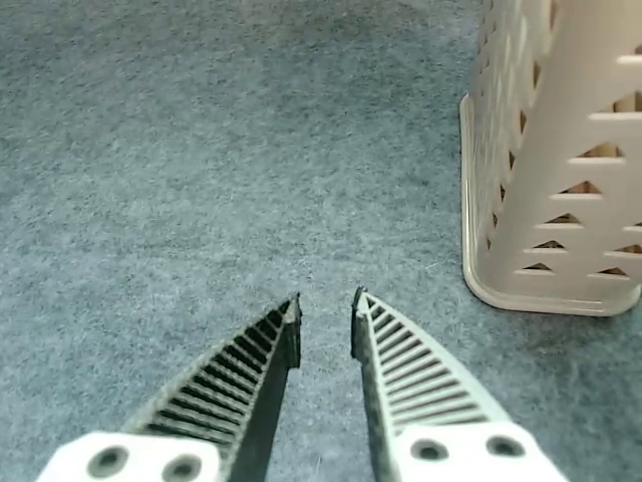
What's the depth to the basket @ 547,191, in inches? Number only. Answer: 5
Is the surface at 390,18 at a shallower depth than the surface at 571,58? Answer: No.
Tell me how far into the scene the surface at 164,20 sits, measured from the camera. (Unit: inches) Number only. Answer: 14
What is the distance between the camera and the surface at 528,371, in inches? Number only. Answer: 7
At what distance from the camera does the surface at 254,88 appear, in inches? Number only. Answer: 12
Along the viewing direction, how far away is the surface at 455,43, in inches? Number only. Answer: 12
